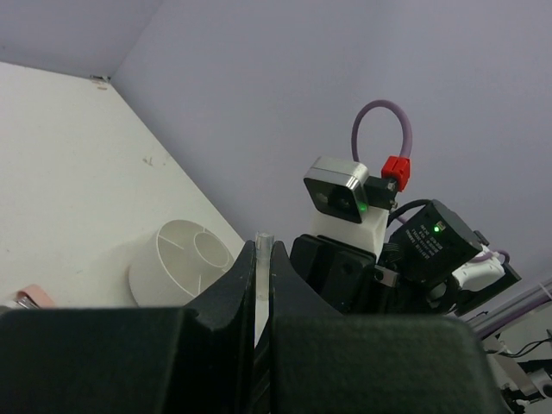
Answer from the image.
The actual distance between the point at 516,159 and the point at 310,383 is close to 30.9 inches.
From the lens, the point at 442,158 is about 27.3 inches away.
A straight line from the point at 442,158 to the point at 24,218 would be 28.7 inches long.
